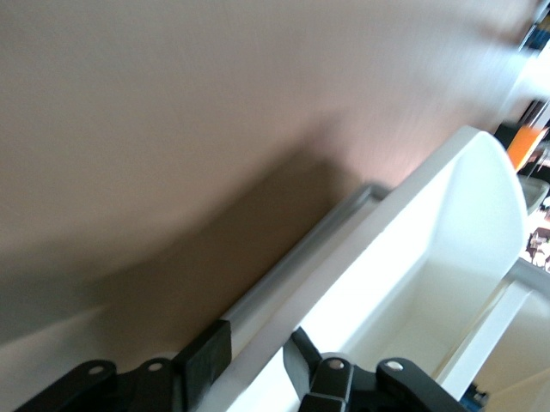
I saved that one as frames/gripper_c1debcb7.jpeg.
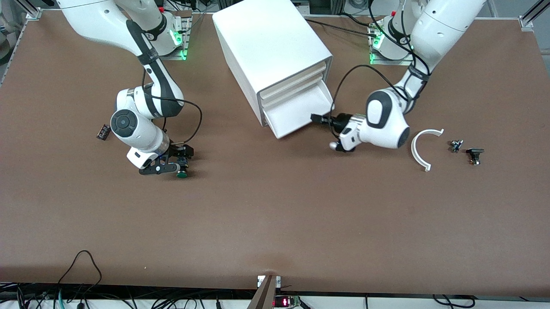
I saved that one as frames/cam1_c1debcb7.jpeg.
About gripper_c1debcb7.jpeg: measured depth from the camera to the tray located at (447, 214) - 27.0 centimetres
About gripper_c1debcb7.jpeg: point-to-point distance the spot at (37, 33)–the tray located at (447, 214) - 27.6 centimetres
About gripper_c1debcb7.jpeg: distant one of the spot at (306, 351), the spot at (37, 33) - the spot at (306, 351)
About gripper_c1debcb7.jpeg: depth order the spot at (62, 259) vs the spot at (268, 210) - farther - the spot at (268, 210)
